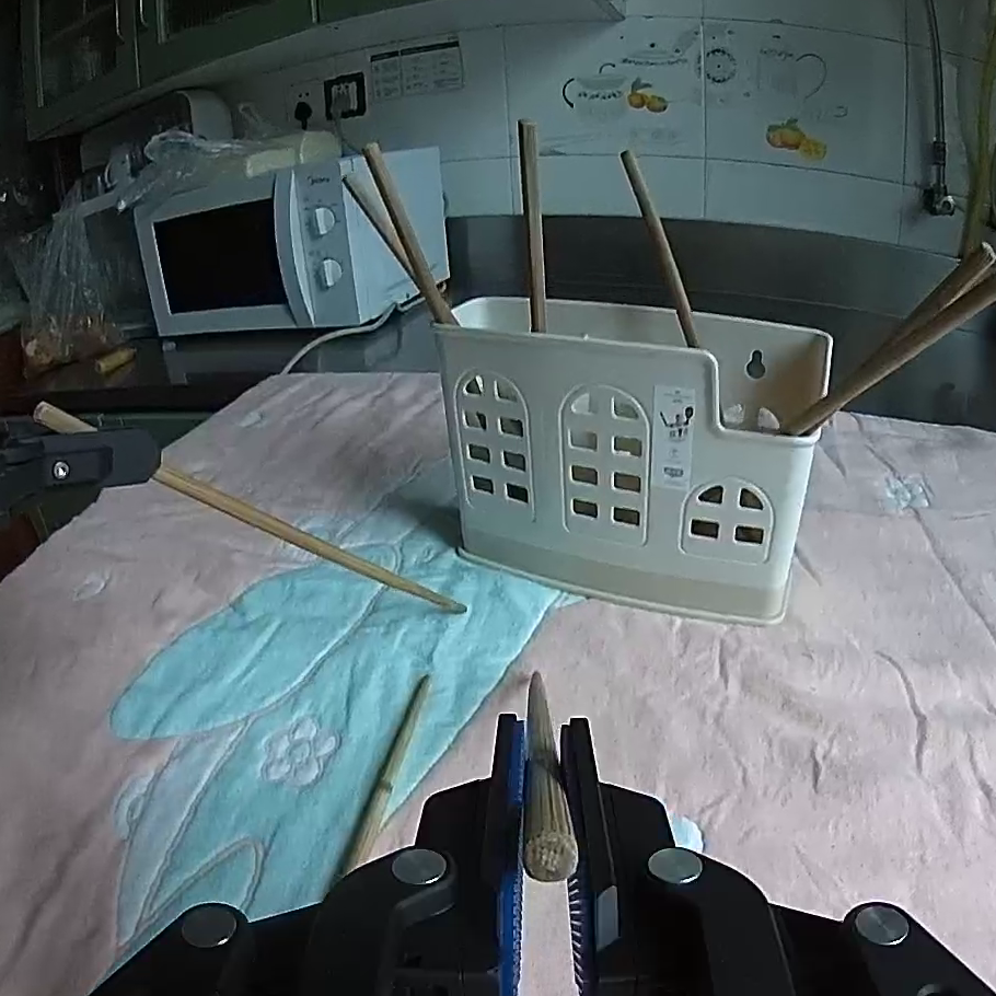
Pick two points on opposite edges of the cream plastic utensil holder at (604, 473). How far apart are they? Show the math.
True size ≈ 15.6 cm
Opposite edges: (596, 595), (637, 306)
Apparent size = √((637 - 596)² + (595 - 306)²) = 292 px
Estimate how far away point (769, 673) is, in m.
0.303
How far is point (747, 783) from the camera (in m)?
0.262
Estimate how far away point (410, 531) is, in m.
0.434
